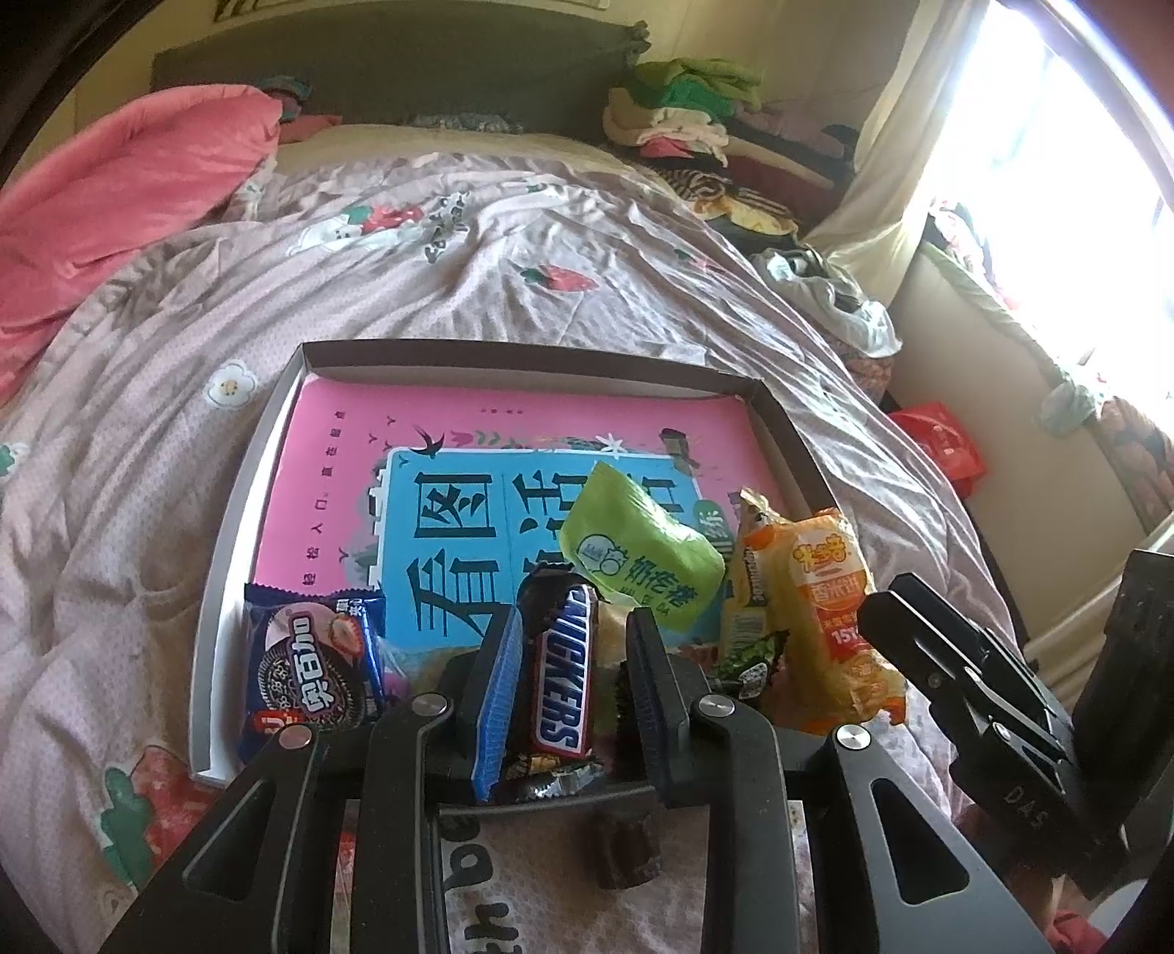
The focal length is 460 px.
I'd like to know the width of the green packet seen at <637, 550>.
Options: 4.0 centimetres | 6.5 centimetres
4.0 centimetres
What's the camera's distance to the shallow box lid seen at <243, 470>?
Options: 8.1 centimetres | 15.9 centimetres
15.9 centimetres
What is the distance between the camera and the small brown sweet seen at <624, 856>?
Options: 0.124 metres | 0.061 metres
0.124 metres
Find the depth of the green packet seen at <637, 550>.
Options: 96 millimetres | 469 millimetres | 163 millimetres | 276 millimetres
163 millimetres
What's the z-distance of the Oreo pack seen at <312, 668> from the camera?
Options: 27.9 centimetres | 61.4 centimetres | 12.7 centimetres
12.7 centimetres
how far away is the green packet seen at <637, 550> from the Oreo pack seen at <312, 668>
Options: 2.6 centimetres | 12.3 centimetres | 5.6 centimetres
12.3 centimetres
